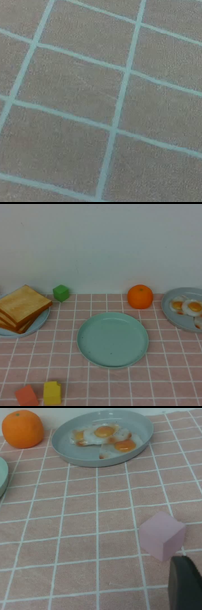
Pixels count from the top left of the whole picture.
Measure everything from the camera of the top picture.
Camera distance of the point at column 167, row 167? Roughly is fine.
about 27cm

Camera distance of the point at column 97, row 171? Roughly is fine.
about 26cm

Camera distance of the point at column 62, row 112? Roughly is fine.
about 28cm

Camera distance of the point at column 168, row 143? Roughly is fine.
about 28cm

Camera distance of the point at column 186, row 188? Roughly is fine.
about 27cm

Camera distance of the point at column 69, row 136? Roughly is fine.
about 27cm

